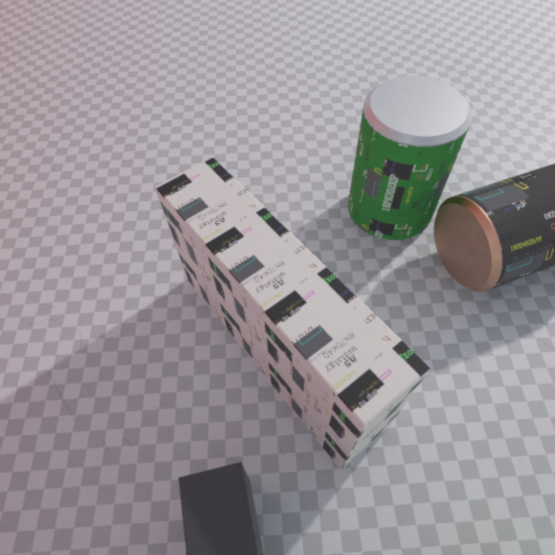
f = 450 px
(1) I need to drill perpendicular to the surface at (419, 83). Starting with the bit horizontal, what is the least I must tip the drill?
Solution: 90 degrees
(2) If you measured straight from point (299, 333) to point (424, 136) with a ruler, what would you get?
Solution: 0.163 m
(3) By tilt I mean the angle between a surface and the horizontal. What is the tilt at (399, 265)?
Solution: 0 degrees
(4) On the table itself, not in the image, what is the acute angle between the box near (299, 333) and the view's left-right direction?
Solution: 52 degrees
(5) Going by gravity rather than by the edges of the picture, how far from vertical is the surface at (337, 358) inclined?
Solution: 90 degrees
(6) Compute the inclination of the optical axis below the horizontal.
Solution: 57 degrees
